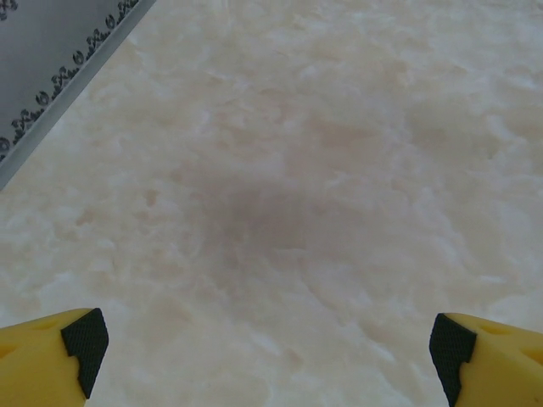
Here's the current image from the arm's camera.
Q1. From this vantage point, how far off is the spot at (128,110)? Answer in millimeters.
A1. 275 millimeters

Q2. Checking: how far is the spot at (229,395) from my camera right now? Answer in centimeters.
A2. 19 centimeters

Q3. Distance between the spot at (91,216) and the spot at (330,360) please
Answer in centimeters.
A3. 19 centimeters

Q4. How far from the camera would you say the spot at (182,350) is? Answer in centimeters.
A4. 20 centimeters

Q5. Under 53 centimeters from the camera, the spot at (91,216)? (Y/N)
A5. Y

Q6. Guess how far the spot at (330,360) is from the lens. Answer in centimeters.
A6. 20 centimeters

